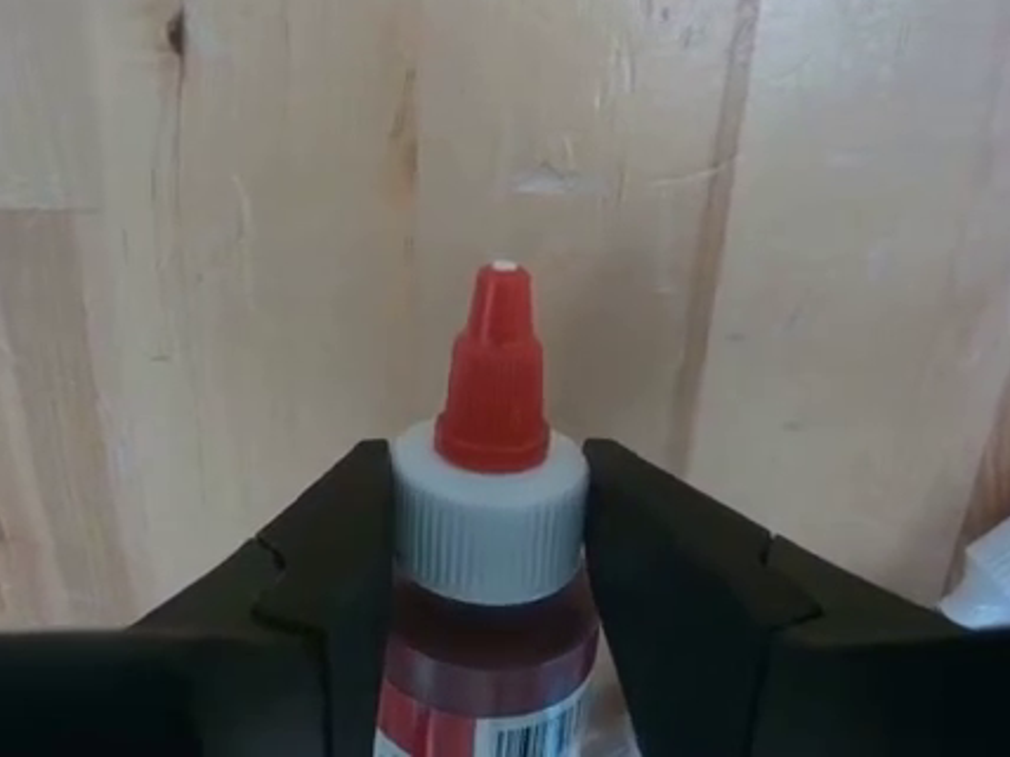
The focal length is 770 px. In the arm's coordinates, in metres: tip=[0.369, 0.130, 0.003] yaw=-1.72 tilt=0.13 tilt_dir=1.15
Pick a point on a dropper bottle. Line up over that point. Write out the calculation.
Dropper bottle: pixel (492, 623)
Where the gripper would land: (487, 467)
Offset right in the picture ≈ 0.002 m
Offset up in the picture ≈ -0.012 m
Picture right, in the arm's axes = (cos(yaw), sin(yaw)) = (cos(-1.72), sin(-1.72)) = (-0.149, -0.989)
Picture up, in the arm's axes = (-sin(yaw), cos(yaw)) = (0.989, -0.149)
Move = offset right · picture right + offset up · picture up = 0.002 · (-0.149, -0.989) + (-0.012) · (0.989, -0.149) = (-0.012, 0.000) m
Target = tip + move = (0.369, 0.130) + (-0.012, 0.000) = (0.357, 0.130) m
Length of the move = √((-0.012)² + 0.000²) = 0.012 m
Lined up to begin with (within 0.02 m)? 0.012 < 0.02, so yes
